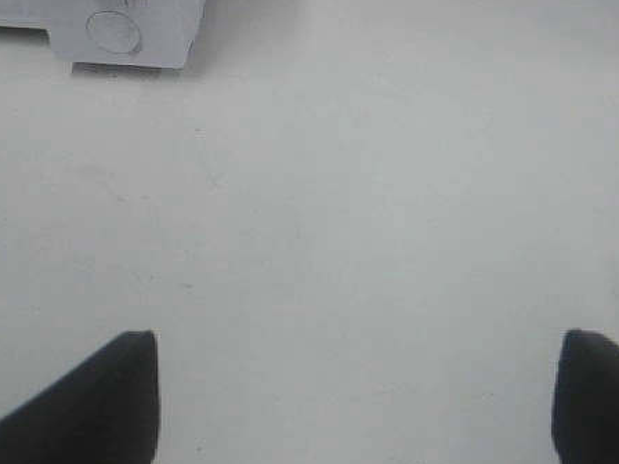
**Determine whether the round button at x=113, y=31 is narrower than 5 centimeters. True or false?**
True.

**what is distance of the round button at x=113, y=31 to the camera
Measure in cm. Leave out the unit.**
48.1

